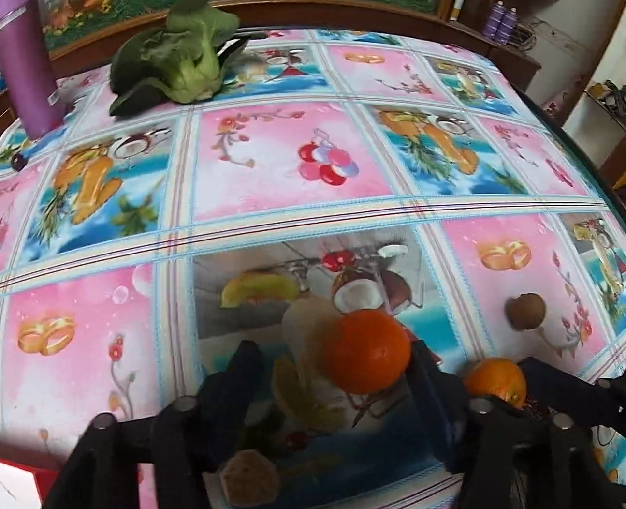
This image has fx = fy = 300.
Could you tell me how far apart the spot at (267, 52) and the spot at (355, 168) really are? (in mm)
234

Please determine whether the spot at (382, 328) is closer to the camera than the spot at (534, 186).
yes

How far is the spot at (360, 199) from where the picture was taken? (in mm)
178

Compute the depth of the spot at (355, 168) in camera coordinates. (in mm)
194

Need depth of the spot at (267, 52) from the camera. (in mm)
301

please estimate depth for the spot at (174, 335)
(in mm)
123

